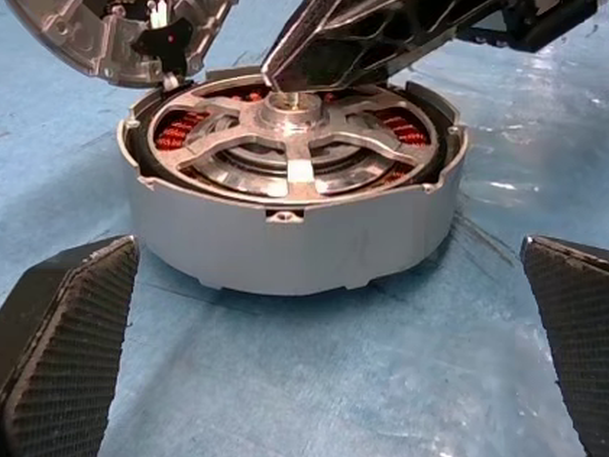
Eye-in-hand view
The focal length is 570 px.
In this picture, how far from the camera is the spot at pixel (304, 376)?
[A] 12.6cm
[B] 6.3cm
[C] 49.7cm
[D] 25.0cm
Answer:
A
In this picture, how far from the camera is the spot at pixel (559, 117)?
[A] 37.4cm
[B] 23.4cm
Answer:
B
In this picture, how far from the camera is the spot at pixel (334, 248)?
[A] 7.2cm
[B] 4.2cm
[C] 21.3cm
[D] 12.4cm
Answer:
D
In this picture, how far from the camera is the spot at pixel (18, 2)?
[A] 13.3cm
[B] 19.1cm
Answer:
A
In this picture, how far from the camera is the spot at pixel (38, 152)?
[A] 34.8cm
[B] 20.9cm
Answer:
B
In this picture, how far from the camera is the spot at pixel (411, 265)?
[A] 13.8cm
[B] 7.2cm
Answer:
A
